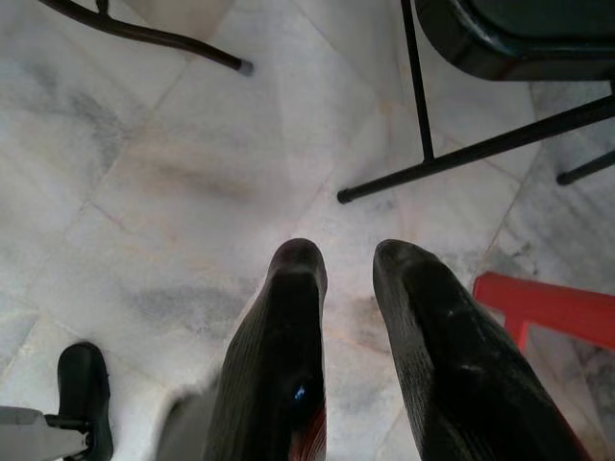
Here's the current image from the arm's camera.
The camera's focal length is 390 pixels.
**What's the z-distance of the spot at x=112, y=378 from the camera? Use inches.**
~24.7 inches

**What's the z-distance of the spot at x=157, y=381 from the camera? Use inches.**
~24.9 inches

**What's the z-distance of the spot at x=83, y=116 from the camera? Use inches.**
~26.3 inches

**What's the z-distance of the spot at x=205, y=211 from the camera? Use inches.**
~26.4 inches

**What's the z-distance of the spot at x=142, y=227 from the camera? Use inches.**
~25.9 inches

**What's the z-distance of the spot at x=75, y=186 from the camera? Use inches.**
~25.8 inches

